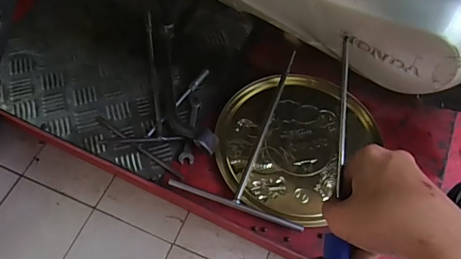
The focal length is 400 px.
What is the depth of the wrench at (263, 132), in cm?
63.4
